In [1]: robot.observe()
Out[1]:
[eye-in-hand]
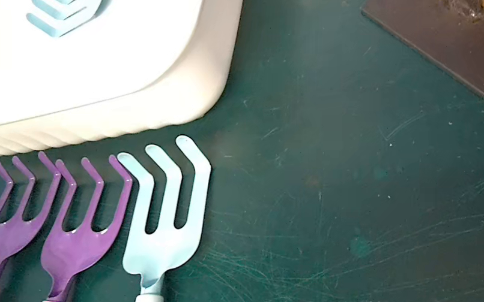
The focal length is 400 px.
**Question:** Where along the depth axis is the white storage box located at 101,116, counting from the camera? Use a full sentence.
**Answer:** The white storage box located at 101,116 lies at roughly 33.7 cm from the camera.

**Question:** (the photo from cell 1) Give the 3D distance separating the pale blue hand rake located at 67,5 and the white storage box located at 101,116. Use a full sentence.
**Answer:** From the pale blue hand rake located at 67,5 to the white storage box located at 101,116 it is 24.3 cm.

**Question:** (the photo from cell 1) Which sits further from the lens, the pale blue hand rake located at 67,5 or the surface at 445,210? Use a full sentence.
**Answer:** Ranking the surface at 445,210 and the pale blue hand rake located at 67,5 by depth, the farther comes out as the pale blue hand rake located at 67,5.

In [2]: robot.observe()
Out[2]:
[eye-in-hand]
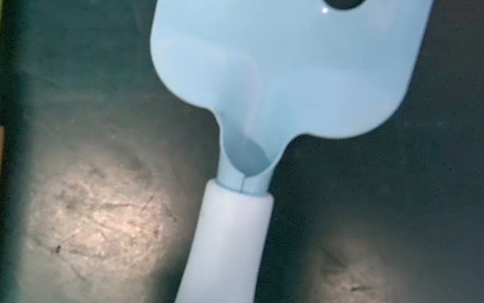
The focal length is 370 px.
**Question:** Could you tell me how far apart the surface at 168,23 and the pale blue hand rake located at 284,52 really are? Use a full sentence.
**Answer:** A straight line from the surface at 168,23 to the pale blue hand rake located at 284,52 would be 3.3 cm long.

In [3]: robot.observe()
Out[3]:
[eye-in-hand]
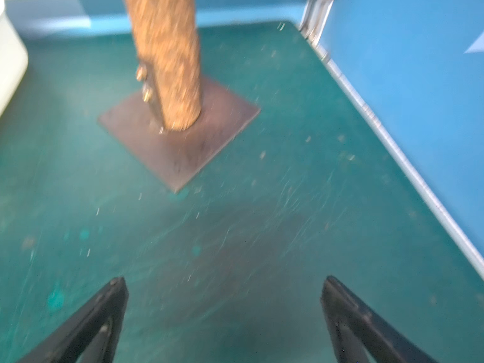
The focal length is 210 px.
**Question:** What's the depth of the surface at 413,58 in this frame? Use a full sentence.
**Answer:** Seen from the camera, the surface at 413,58 lies at a depth of 26.3 cm.

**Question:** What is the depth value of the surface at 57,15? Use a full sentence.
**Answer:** From the lens, the surface at 57,15 is about 31.9 cm away.

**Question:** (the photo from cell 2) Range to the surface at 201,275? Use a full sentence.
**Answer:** The scene depth at the surface at 201,275 is 9.2 cm.

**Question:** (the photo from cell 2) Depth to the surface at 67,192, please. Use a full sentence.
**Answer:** The surface at 67,192 has a depth from the camera of 10.9 cm.

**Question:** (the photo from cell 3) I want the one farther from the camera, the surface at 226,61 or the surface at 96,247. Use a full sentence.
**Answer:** Of the surface at 226,61 and the surface at 96,247, the one farther from the camera is the surface at 226,61.

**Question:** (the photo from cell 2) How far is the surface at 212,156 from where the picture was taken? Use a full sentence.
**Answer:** The depth of the surface at 212,156 is 11.0 cm.

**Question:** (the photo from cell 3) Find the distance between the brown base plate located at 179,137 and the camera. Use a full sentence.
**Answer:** From where the picture was taken, the brown base plate located at 179,137 is about 24.4 cm away.

